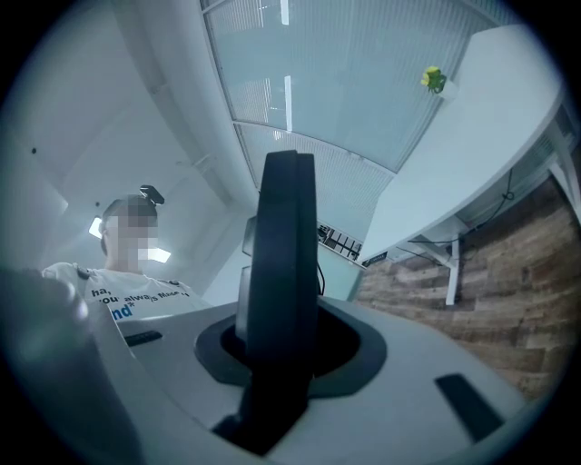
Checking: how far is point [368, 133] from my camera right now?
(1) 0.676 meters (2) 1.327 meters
1
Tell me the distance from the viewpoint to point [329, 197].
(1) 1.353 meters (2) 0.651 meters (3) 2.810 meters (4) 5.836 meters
1
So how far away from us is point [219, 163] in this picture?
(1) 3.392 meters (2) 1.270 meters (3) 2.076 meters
3
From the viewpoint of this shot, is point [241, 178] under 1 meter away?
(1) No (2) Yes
1
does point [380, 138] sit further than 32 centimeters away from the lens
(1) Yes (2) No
1
